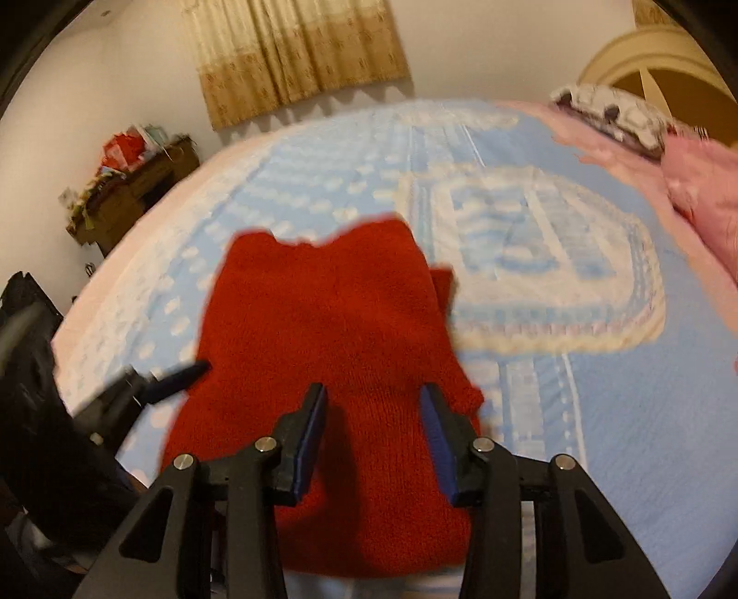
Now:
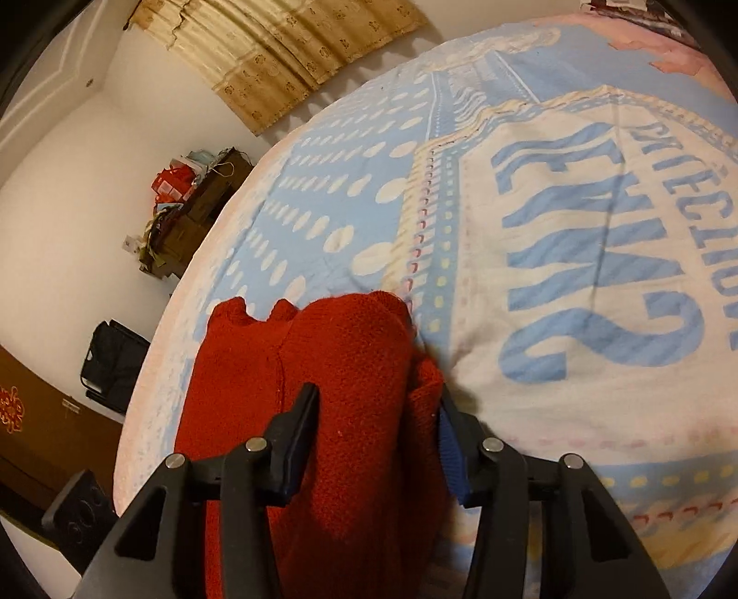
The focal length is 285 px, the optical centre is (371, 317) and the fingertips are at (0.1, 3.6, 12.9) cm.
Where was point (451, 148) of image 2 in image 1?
[426, 181]
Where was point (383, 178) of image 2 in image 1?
[376, 187]
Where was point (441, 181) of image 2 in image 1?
[419, 197]
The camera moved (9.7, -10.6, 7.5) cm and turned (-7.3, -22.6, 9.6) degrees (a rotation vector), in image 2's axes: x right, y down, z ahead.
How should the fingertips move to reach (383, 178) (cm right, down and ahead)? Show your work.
Same point in image 1: (376, 187)
Lens distortion: small
Corrected for the turn = (376, 187) rotated by (7.3, 22.6, -9.6) degrees = (470, 118)
Parallax in x = 470 - 383 = 87 px
Pixels from centre = 470 - 371 = 99 px
Depth = (focal length * move right - pixels from centre * move ahead) / parallax = (285 * 9.7 - 99 * 7.5) / 87 = (2764.5 - 742.5) / 87 = 2022 / 87 = 23.2 cm
Right of the camera ~ 1.1 cm
Down from the camera ~ -12.5 cm
From the fingertips = (right, down, depth) - fingertips = (1.1, -12.5, 23.2) - (0.1, 3.6, 12.9) = (1.0, -16.1, 10.3) cm
Is that point where the fingertips would close? no
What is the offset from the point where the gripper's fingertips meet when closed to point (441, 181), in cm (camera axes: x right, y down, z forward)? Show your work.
Same point in image 1: (419, 197)
Lens distortion: significant, but it mostly cancels in the depth
Corrected for the turn = (419, 197) rotated by (7.3, 22.6, -9.6) degrees = (528, 109)
Parallax in x = 528 - 441 = 87 px
Pixels from centre = 528 - 371 = 157 px
Depth = (focal length * move right - pixels from centre * move ahead) / parallax = (285 * 9.7 - 157 * 7.5) / 87 = (2764.5 - 1177.5) / 87 = 1587 / 87 = 18.2 cm
Right of the camera ~ 5.0 cm
Down from the camera ~ -9.8 cm
From the fingertips = (right, down, depth) - fingertips = (5.0, -9.8, 18.2) - (0.1, 3.6, 12.9) = (4.9, -13.4, 5.3) cm
Is that point where the fingertips would close? no
